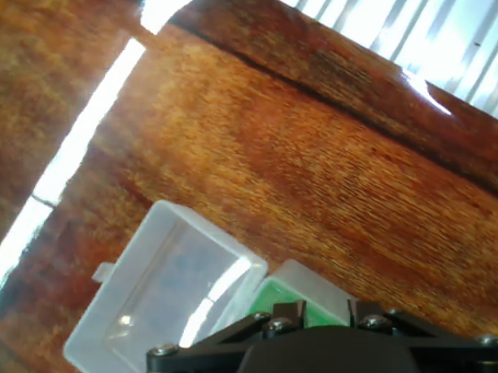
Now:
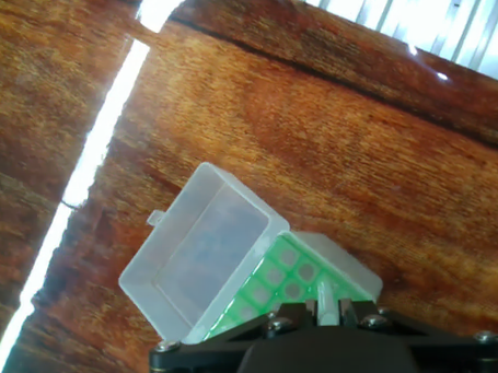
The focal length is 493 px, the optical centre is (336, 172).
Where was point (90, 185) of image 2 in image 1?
[58, 191]
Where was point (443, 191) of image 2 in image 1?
[443, 239]
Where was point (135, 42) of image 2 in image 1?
[130, 41]
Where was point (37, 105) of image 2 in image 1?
[12, 97]
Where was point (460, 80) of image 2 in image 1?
[472, 122]
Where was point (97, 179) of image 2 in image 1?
[67, 186]
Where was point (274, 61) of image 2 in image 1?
[277, 80]
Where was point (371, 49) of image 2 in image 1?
[382, 79]
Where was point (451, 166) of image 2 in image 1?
[454, 213]
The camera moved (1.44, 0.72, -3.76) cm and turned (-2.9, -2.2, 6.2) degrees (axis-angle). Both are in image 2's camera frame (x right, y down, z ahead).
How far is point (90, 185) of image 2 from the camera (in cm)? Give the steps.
Same point in image 1: (58, 191)
Lens distortion: small
Corrected for the turn = (58, 191) rotated by (2.9, 2.2, -6.2) degrees = (85, 194)
Parallax in y = 194 - 185 = 9 px, too small to triangulate
Estimated depth: about 49.9 cm
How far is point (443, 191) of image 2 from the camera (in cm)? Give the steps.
Same point in image 1: (443, 239)
Lens distortion: small
Corrected for the turn = (443, 239) rotated by (2.9, 2.2, -6.2) degrees = (468, 201)
Parallax in x = 468 - 443 = 25 px
Pixels from centre = 468 - 336 = 132 px
Depth = (focal length * move right - pixels from centre * move ahead) / parallax = (493 * 1.44 - 132 * (-3.76)) / 25 = (709.92 - (-496.32)) / 25 = 1206.24 / 25 = 48.2 cm
